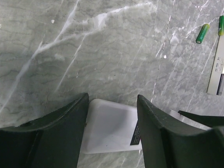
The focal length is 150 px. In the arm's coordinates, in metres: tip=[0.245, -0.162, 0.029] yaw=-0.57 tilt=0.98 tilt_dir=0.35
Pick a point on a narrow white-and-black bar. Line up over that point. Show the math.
Narrow white-and-black bar: at (222, 63)
Going straight down, the gripper lands at: (100, 93)
Offset right in the picture ≈ 0.319 m
Offset up in the picture ≈ 0.025 m
Picture right, in the arm's axes = (cos(yaw), sin(yaw)) = (cos(-0.57), sin(-0.57)) = (0.842, -0.540)
Picture up, in the arm's axes = (-sin(yaw), cos(yaw)) = (0.540, 0.842)
Move = offset right · picture right + offset up · picture up = 0.319 · (0.842, -0.540) + 0.025 · (0.540, 0.842) = (0.282, -0.151) m
New position = tip + move = (0.245, -0.162) + (0.282, -0.151) = (0.527, -0.313) m
Length of the move = √(0.282² + (-0.151)²) = 0.320 m
Lined up to begin with (within 0.02 m)? 0.320 ≥ 0.02, so no
